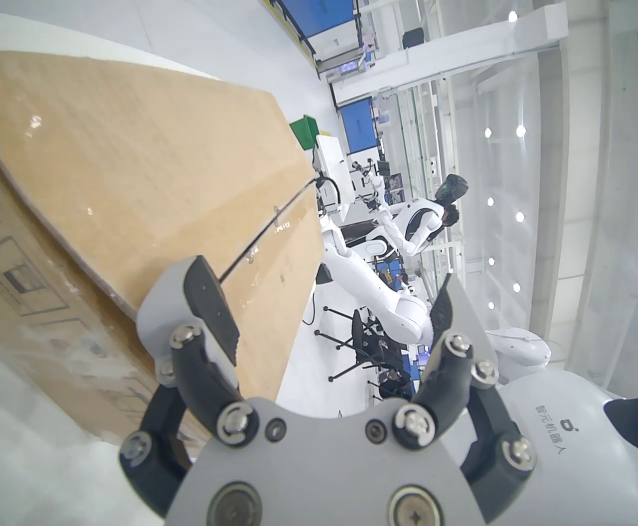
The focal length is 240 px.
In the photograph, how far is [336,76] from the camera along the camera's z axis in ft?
16.154

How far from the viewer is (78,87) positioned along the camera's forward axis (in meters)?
0.091

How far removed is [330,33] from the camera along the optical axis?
12.285ft

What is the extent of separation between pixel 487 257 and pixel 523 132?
2924 millimetres

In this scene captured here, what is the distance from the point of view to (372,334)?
266.6 centimetres

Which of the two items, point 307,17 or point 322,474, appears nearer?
point 322,474

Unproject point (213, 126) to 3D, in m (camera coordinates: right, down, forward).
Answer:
(-0.085, -0.103, 0.174)

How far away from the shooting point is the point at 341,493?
0.155ft

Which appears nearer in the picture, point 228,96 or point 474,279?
point 228,96

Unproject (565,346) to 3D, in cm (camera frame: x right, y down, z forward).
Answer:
(506.9, 176.4, 465.6)

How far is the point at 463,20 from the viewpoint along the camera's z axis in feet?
13.254

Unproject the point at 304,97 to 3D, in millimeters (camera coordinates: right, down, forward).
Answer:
(-323, -2496, 3501)

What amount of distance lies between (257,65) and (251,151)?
275.4 cm

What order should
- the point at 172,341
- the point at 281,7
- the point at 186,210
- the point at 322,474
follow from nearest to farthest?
the point at 322,474 < the point at 172,341 < the point at 186,210 < the point at 281,7

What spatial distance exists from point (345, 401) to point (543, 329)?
16.155ft

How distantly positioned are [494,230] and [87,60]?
7.055 m

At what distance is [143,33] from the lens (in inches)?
41.03

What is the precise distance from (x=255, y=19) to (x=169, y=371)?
11.303 ft

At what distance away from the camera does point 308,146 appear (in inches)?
72.30

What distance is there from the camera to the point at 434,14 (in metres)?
4.212

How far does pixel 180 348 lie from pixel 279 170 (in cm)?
24.2

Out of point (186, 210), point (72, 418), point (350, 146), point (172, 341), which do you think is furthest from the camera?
point (350, 146)
